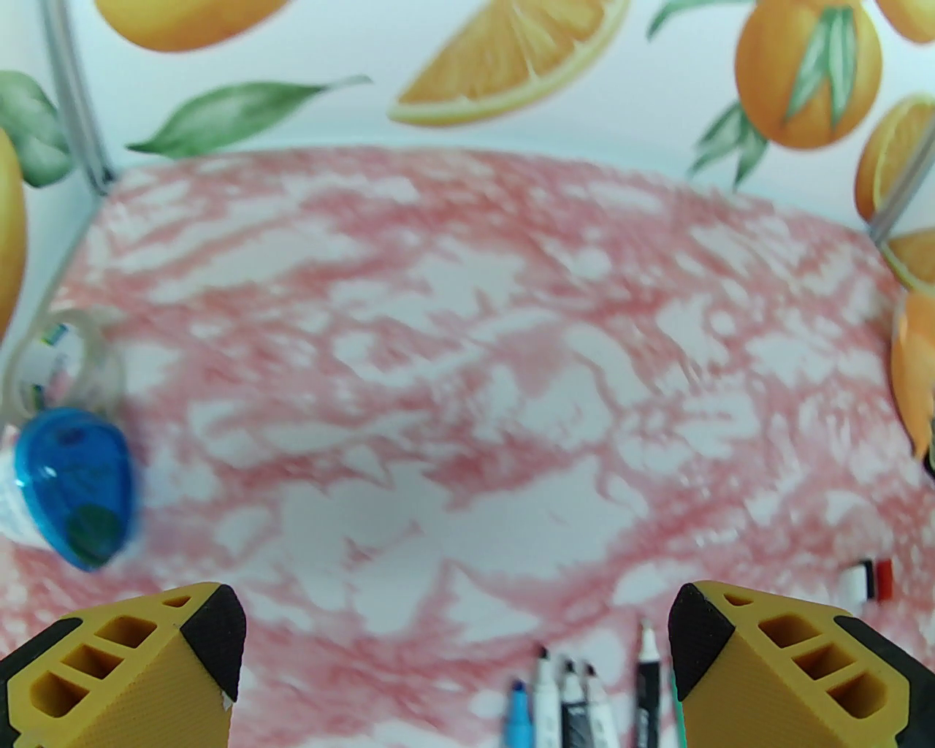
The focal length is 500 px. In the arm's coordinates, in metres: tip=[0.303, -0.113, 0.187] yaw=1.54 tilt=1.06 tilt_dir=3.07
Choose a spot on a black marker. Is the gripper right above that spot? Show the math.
Black marker: pixel (575, 725)
Going straight down, the gripper lands at: (408, 642)
Offset right in the picture ≈ 0.089 m
Offset up in the picture ≈ -0.057 m
Picture right, in the arm's axes = (cos(yaw), sin(yaw)) = (cos(1.54), sin(1.54)) = (0.031, 1.000)
Picture up, in the arm's axes = (-sin(yaw), cos(yaw)) = (-1.000, 0.031)
Move = offset right × picture right + offset up × picture up = 0.089 × (0.031, 1.000) + (-0.057) × (-1.000, 0.031) = (0.060, 0.087) m
New position = tip + move = (0.303, -0.113) + (0.060, 0.087) = (0.363, -0.026) m
Distance to move = √(0.060² + 0.087²) = 0.106 m
Lined up (within 0.02 m)? 0.106 ≥ 0.02, so no
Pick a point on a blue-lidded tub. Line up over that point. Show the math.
Blue-lidded tub: pixel (66, 476)
Going straight down, the gripper lands at: (408, 642)
Offset right in the picture ≈ -0.196 m
Offset up in the picture ≈ 0.058 m
Picture right, in the arm's axes = (cos(yaw), sin(yaw)) = (cos(1.54), sin(1.54)) = (0.031, 1.000)
Picture up, in the arm's axes = (-sin(yaw), cos(yaw)) = (-1.000, 0.031)
Move = offset right × picture right + offset up × picture up = -0.196 × (0.031, 1.000) + 0.058 × (-1.000, 0.031) = (-0.064, -0.194) m
New position = tip + move = (0.303, -0.113) + (-0.064, -0.194) = (0.239, -0.307) m
Distance to move = √((-0.064)² + (-0.194)²) = 0.204 m
Lined up before moving (within 0.02 m)? 0.204 ≥ 0.02, so no
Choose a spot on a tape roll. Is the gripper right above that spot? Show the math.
Tape roll: pixel (63, 364)
Going straight down, the gripper lands at: (408, 642)
Offset right in the picture ≈ -0.257 m
Offset up in the picture ≈ 0.148 m
Picture right, in the arm's axes = (cos(yaw), sin(yaw)) = (cos(1.54), sin(1.54)) = (0.031, 1.000)
Picture up, in the arm's axes = (-sin(yaw), cos(yaw)) = (-1.000, 0.031)
Move = offset right × picture right + offset up × picture up = -0.257 × (0.031, 1.000) + 0.148 × (-1.000, 0.031) = (-0.156, -0.252) m
New position = tip + move = (0.303, -0.113) + (-0.156, -0.252) = (0.147, -0.365) m
Distance to move = √((-0.156)² + (-0.252)²) = 0.296 m
Lined up (within 0.02 m)? 0.296 ≥ 0.02, so no
